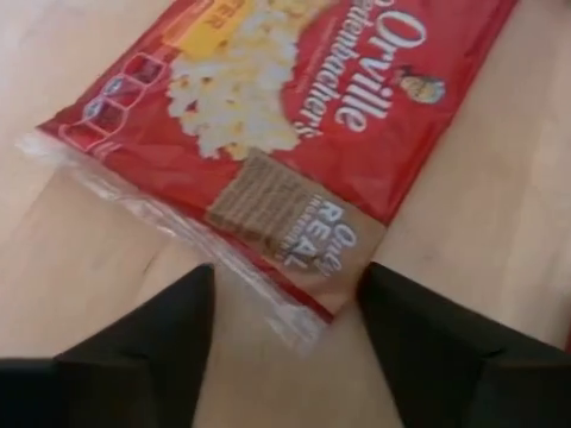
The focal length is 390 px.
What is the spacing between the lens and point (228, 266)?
10.9cm

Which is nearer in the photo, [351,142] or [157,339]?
[157,339]

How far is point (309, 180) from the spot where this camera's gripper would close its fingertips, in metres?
0.03

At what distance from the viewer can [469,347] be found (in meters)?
0.06

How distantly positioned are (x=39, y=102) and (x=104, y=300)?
7.7 cm

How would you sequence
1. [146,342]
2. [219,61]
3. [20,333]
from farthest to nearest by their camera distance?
1. [219,61]
2. [20,333]
3. [146,342]

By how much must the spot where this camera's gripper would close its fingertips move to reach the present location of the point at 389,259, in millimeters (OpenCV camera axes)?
(28, -7, 1)

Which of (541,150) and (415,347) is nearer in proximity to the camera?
(415,347)

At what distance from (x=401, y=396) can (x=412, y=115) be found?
0.08 m

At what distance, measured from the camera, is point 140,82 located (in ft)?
0.39

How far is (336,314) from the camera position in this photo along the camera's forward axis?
0.340ft

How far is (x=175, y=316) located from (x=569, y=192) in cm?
11.8

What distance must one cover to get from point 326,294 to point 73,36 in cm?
13.4

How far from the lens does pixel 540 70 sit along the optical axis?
0.14 metres

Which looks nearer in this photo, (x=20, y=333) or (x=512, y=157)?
(x=20, y=333)

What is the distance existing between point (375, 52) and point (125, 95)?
3.20 inches

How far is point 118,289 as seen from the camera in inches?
4.19

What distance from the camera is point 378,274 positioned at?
0.320 feet

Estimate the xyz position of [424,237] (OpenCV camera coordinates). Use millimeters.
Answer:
(39, 7, 114)

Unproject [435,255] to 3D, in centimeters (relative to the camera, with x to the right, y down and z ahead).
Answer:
(4.2, 1.2, 11.2)

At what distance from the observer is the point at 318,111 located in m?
0.12

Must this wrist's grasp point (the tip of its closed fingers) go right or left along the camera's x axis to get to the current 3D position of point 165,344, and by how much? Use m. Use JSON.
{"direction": "left", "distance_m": 0.021}

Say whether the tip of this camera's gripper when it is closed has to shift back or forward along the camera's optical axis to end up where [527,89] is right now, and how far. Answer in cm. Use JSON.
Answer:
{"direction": "forward", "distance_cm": 2.4}

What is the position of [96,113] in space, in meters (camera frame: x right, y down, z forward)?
(-0.058, -0.031, 0.115)

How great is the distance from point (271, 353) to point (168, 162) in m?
0.06

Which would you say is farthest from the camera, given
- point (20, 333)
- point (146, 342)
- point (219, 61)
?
point (219, 61)

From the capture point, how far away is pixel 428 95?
0.12m
